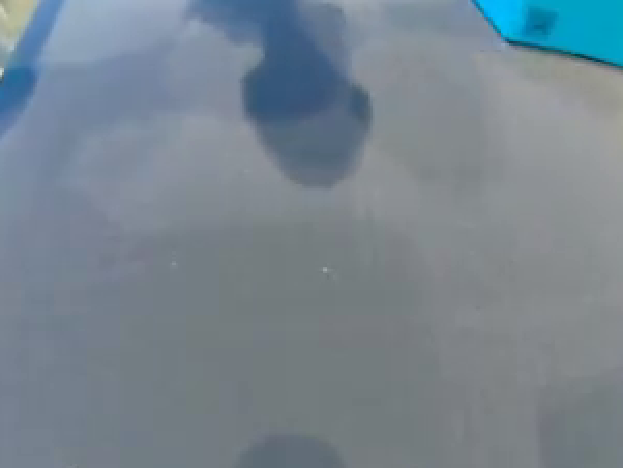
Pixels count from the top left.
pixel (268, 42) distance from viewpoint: 45 cm.
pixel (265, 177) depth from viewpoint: 35 cm.
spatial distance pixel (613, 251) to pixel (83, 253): 46 cm.
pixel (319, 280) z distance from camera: 30 cm.
